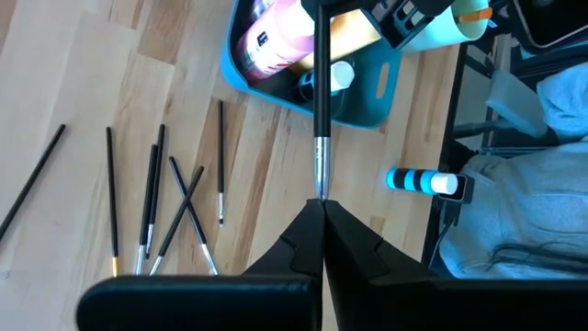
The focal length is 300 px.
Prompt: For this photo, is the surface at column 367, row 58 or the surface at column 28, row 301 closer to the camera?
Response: The surface at column 28, row 301 is closer.

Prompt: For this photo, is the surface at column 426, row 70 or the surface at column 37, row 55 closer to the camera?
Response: The surface at column 37, row 55 is closer.

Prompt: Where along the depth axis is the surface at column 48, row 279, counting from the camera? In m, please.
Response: The camera is 0.273 m from the surface at column 48, row 279.

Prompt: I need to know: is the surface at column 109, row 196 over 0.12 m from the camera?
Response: yes

